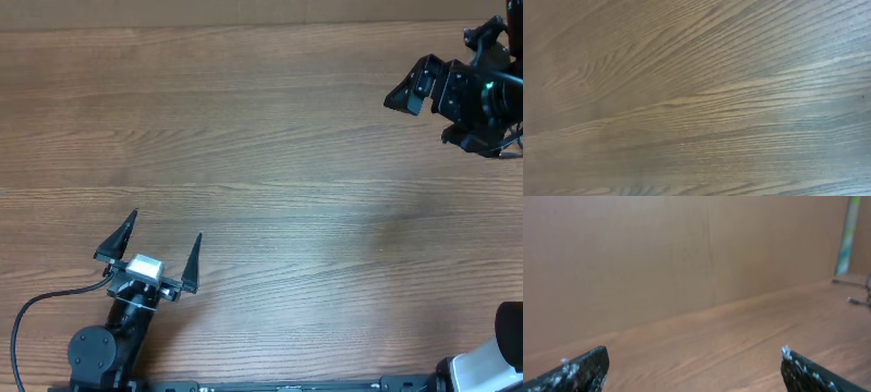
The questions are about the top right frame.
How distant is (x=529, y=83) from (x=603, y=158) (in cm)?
31.5

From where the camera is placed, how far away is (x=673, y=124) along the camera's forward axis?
511mm

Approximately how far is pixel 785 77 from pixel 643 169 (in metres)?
0.352

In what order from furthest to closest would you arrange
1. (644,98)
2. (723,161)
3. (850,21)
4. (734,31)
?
(644,98) → (723,161) → (734,31) → (850,21)

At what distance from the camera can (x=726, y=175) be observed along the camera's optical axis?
0.464 m

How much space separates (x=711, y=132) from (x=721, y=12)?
0.638 ft

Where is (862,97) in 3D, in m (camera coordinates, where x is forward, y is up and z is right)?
(0.334, 0.001, 0.211)

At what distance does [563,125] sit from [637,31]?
348mm

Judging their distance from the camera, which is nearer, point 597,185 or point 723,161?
point 723,161

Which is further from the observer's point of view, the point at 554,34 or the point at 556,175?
the point at 556,175

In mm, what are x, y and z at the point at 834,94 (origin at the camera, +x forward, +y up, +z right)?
(352, 4, 183)

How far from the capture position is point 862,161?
0.343 m

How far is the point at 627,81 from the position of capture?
0.562 metres

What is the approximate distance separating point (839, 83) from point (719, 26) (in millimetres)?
195

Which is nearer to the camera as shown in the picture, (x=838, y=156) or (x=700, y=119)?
(x=838, y=156)

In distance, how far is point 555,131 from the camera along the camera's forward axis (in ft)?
2.411

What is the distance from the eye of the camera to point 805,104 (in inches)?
14.79

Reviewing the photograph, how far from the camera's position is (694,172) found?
50.3cm

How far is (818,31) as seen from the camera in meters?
0.354

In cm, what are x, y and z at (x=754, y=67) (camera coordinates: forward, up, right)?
(40.9, 4.5, 8.6)

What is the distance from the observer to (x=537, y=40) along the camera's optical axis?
714 millimetres

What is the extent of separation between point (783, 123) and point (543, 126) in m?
0.656

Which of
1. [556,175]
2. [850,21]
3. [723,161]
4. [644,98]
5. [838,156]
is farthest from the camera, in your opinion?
[556,175]
